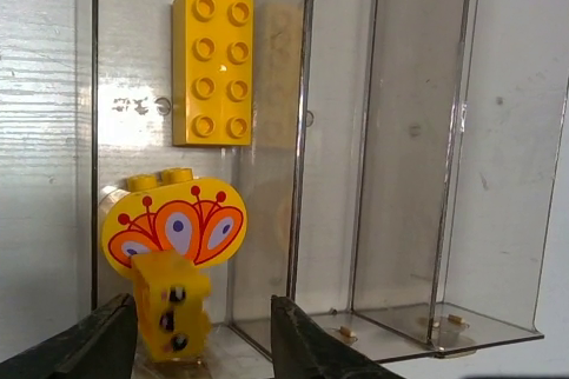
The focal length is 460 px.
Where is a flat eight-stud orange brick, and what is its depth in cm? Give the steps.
Pixel: (212, 67)
Edges: (172, 67), (252, 67)
Span in the image = 252 - 172 = 80 px
Physical span ≈ 3.5 cm
Distance from the camera = focal length · physical span / span in the image = 460 · 3.5 / 80 = 20.1 cm
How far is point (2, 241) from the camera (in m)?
0.201
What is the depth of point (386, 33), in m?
0.257
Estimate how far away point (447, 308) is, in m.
0.294
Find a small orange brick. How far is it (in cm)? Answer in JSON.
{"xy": [169, 311], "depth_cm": 16.8}
